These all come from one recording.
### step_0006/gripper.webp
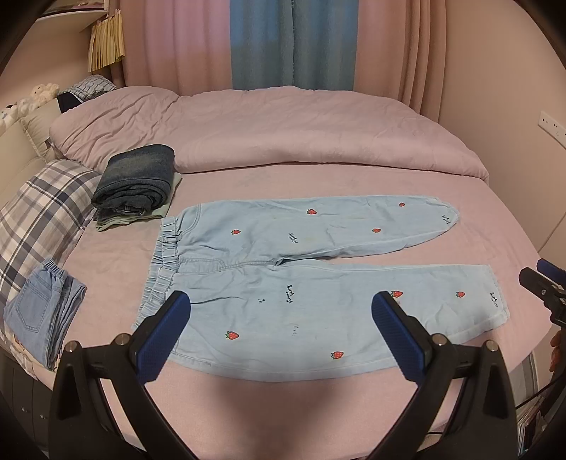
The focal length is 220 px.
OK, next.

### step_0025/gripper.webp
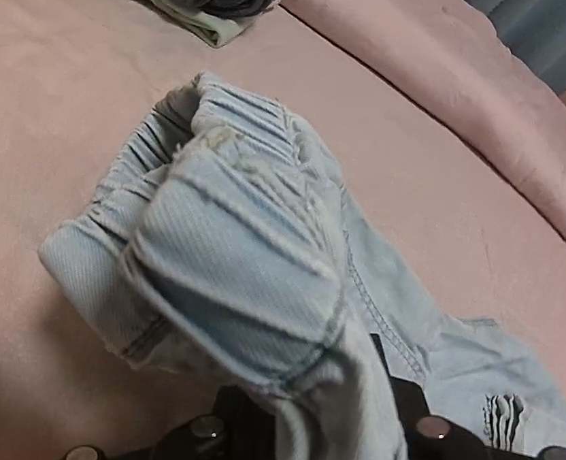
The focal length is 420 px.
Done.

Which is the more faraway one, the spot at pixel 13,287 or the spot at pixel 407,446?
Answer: The spot at pixel 13,287.
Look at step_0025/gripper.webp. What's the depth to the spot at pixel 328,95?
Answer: 37.8 centimeters.
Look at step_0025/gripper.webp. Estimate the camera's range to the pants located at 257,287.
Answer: 7.1 centimeters.
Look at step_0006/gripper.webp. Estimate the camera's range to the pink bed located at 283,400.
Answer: 21.3 centimeters.
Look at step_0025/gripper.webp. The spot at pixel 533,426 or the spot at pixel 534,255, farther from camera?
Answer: The spot at pixel 534,255.
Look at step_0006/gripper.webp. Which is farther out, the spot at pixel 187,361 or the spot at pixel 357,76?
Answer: The spot at pixel 357,76.
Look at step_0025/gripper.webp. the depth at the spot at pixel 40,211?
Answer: 15.7 centimeters.
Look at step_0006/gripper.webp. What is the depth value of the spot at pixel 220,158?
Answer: 57.5 centimeters.
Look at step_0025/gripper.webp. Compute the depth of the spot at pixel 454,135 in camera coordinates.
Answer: 52.8 centimeters.
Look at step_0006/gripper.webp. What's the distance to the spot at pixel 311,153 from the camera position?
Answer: 59.2 centimeters.
